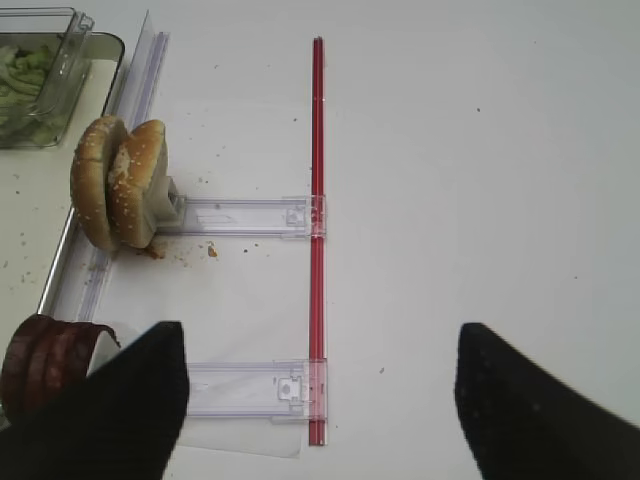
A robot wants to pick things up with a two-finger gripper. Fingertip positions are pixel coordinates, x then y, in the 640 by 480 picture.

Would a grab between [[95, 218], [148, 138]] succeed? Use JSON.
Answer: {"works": false, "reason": "slips"}

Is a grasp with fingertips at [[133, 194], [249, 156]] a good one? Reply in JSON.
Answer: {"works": false, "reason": "finger_hits_object"}

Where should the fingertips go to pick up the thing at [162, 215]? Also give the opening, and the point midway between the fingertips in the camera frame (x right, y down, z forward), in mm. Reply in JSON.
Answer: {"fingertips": [[68, 176], [177, 176]], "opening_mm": 73, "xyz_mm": [-136, -33, 334]}

